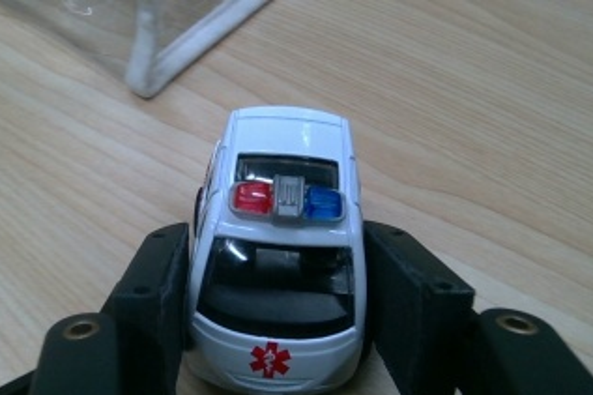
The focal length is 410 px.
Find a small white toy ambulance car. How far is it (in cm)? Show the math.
Location: (275, 311)
Endpoints: (193, 252), (363, 252)
Span in the image = 363 - 193 = 170 px
True span ≈ 3.3 cm
Depth = focal length × true span / span in the image = 410 × 3.3 / 170 = 8.0 cm
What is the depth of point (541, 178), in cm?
13.2
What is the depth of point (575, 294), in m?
0.113
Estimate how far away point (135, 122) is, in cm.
14.2
